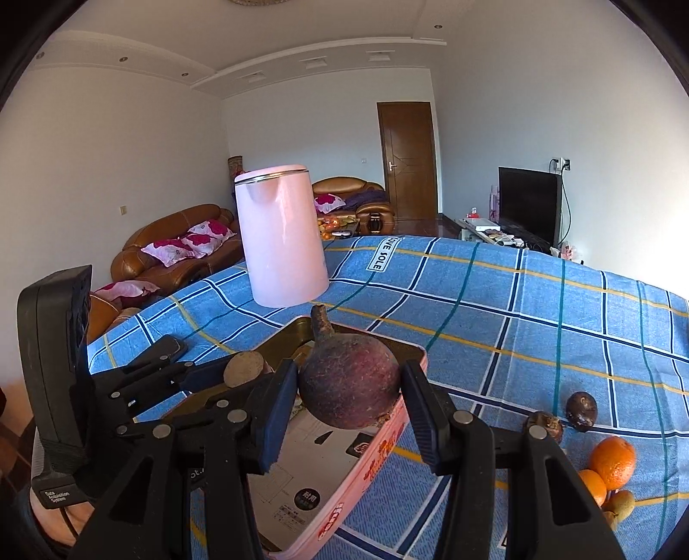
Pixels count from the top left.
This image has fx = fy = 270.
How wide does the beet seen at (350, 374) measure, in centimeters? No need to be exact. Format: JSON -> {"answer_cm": 4}
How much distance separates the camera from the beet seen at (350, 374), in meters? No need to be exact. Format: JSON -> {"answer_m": 0.10}
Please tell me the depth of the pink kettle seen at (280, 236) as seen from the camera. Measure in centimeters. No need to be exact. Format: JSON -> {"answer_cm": 37}
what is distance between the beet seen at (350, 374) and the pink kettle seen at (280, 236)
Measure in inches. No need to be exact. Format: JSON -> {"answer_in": 12}
